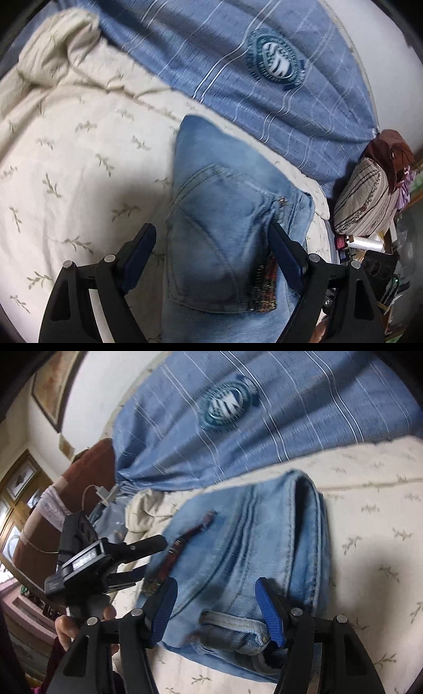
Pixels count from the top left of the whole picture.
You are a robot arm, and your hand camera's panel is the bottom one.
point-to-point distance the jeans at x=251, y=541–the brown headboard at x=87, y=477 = 1.004 meters
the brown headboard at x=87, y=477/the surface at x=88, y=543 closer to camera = The surface at x=88, y=543
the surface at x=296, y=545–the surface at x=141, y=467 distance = 0.506 meters
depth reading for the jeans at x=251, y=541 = 0.144 meters
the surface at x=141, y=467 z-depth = 0.454 meters
